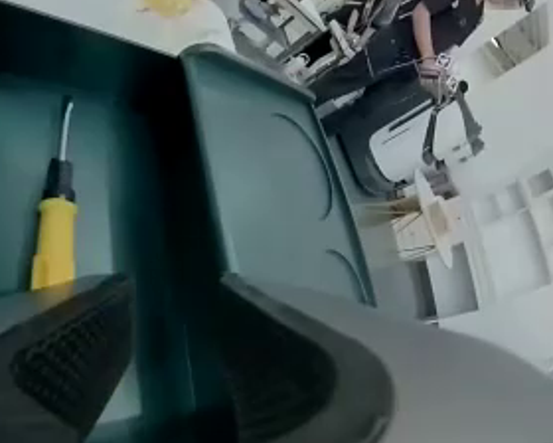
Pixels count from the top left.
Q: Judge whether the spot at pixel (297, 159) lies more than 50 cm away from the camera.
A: nope
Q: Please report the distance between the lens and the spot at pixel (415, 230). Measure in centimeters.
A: Looks like 299.7 cm.
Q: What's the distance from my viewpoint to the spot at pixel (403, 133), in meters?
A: Maybe 2.324 m.
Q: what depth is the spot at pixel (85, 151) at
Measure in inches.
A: It's 6.0 in away.
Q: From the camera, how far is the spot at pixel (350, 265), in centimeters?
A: Roughly 23.8 cm from the viewpoint.
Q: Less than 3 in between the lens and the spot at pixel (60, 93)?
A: nope
